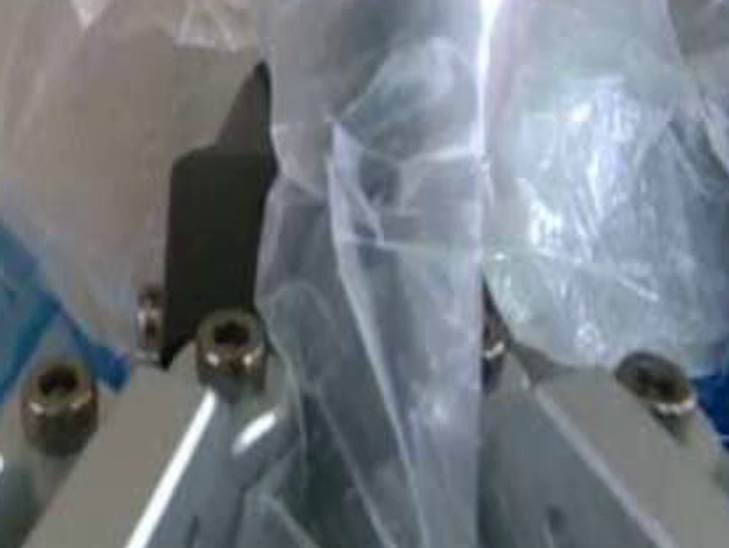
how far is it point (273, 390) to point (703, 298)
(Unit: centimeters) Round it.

About 12 cm apart.

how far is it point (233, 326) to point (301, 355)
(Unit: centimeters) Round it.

About 1 cm apart.

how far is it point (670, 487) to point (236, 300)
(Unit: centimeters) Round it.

About 5 cm apart.

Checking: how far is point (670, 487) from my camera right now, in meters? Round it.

Around 0.08 m.

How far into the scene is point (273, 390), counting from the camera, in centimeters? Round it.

Somewhere near 10 cm.

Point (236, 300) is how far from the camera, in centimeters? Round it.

Roughly 11 cm from the viewpoint.

